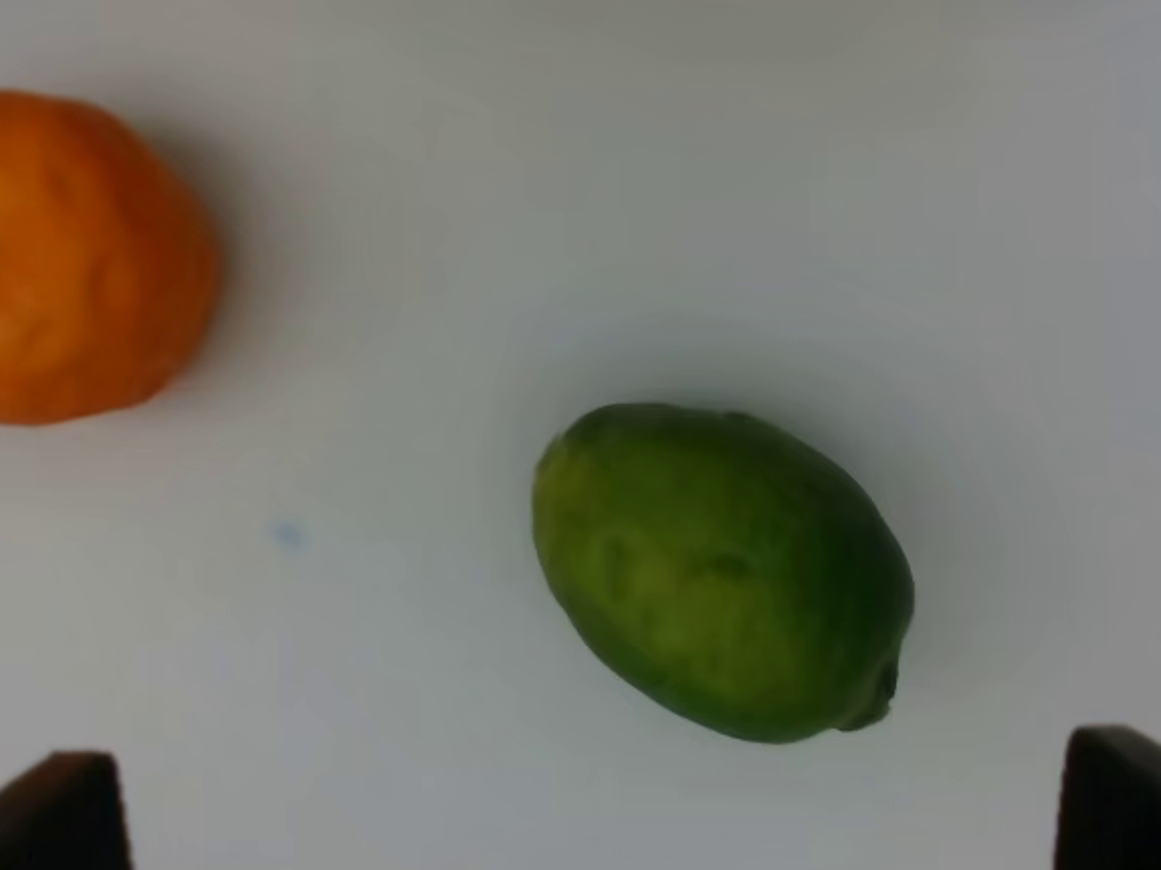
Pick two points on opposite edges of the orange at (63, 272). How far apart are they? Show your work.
Real size ≈ 6.5 cm
Edges: (63, 99), (63, 418)
Size in pixels = 418 − 99 = 319 px
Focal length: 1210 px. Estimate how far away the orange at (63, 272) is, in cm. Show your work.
Distance = focal length × real size / size in pixels = 1210 × 6.5 / 319 = 24.7 cm
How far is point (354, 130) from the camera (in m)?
0.29
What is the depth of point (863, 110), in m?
0.29
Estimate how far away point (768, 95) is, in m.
0.29
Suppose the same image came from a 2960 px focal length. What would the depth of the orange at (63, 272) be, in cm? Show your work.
Distance = focal length × real size / size in pixels = 2960 × 6.5 / 319 = 60.3 cm
